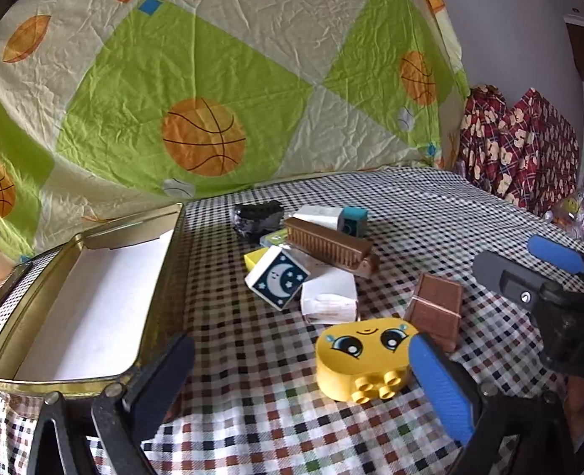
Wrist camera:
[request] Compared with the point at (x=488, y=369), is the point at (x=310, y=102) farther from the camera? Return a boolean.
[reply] true
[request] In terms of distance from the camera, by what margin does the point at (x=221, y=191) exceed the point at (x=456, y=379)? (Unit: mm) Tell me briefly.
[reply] 445 mm behind.
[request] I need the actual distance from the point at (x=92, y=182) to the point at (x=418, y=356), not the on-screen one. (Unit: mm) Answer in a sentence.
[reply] That's roughly 565 mm.
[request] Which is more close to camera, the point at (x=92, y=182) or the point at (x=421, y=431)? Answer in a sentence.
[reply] The point at (x=421, y=431) sits closer.
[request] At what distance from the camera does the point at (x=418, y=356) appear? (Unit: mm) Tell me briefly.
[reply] About 91 mm.
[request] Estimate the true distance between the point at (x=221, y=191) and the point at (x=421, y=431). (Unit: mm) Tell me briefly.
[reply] Roughly 505 mm.
